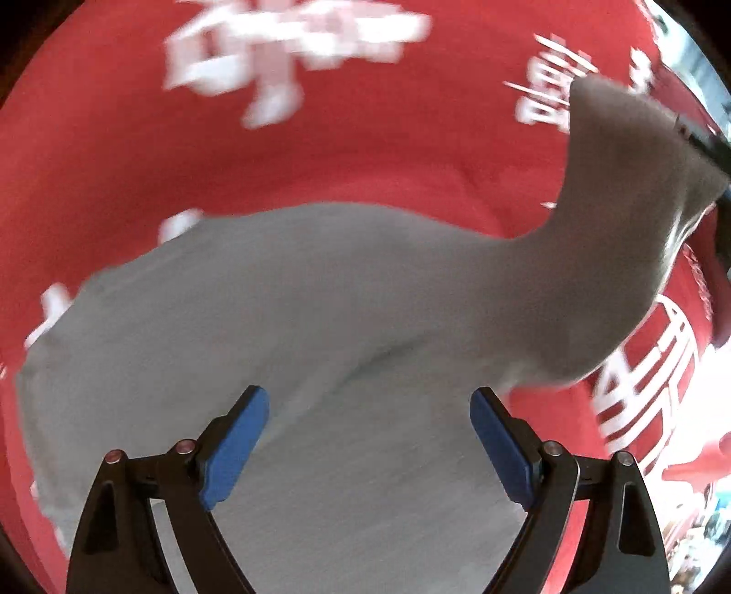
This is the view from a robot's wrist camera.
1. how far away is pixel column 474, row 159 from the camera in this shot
about 28.5 cm
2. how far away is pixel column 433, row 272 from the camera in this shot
about 21.7 cm
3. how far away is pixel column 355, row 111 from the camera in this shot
about 19.1 cm
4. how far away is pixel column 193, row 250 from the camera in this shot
about 21.2 cm
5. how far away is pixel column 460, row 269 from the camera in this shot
about 22.0 cm
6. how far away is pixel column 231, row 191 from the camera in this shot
about 21.3 cm
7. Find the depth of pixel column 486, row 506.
about 14.4 cm
